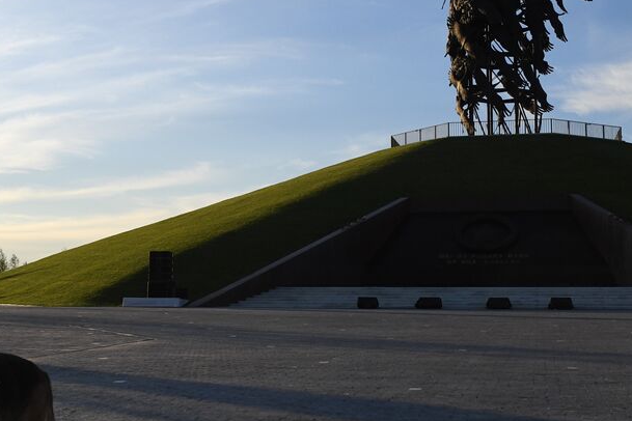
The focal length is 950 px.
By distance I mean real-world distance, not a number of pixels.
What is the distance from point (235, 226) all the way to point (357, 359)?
29301 mm

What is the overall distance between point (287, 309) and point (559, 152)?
26.9 meters

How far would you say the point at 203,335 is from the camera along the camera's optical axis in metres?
17.1

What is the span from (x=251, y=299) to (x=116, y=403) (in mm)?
23618

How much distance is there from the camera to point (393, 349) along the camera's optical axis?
545 inches

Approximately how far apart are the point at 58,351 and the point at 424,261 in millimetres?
27046

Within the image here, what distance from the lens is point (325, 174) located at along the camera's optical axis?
5401cm

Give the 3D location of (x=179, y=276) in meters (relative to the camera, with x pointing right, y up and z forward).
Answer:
(-5.01, -2.40, 34.55)

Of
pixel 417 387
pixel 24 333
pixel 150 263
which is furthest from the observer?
pixel 150 263

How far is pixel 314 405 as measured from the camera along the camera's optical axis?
8.03 m

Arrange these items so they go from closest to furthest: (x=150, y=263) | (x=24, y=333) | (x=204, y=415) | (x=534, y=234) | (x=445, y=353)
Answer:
(x=204, y=415)
(x=445, y=353)
(x=24, y=333)
(x=150, y=263)
(x=534, y=234)

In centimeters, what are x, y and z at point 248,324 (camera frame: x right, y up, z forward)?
(-147, -246, 2056)

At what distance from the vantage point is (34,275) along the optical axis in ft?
135

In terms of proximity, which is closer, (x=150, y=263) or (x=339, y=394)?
(x=339, y=394)

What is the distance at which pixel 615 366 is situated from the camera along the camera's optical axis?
1112 cm

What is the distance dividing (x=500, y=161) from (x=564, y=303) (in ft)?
70.0

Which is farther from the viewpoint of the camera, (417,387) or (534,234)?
(534,234)

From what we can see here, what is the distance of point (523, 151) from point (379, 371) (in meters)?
41.9

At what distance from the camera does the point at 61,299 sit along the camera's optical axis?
109 ft

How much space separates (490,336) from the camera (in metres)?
16.4

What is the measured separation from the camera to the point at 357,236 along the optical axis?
38.0m

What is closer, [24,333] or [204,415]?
[204,415]

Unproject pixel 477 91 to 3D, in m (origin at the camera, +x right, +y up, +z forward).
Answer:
(9.39, 6.91, 55.23)
